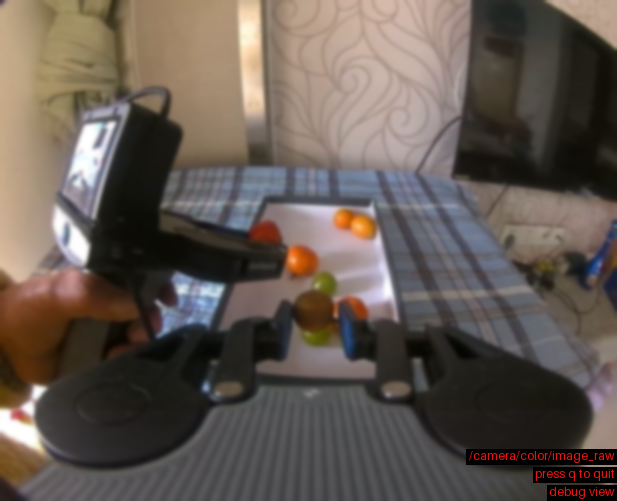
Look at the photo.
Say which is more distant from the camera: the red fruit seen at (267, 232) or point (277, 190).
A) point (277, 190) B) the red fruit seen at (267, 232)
A
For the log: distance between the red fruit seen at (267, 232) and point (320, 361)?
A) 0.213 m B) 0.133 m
B
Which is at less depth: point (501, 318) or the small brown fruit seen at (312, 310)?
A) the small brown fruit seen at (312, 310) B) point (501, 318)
A
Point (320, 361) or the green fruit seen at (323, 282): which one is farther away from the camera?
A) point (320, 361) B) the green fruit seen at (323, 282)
B
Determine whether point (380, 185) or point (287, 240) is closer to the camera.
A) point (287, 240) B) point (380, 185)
A
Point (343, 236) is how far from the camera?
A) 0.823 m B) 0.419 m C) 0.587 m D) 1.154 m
B
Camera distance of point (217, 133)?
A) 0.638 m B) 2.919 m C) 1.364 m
A
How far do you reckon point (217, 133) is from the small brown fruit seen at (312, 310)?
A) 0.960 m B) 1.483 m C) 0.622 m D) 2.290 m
C
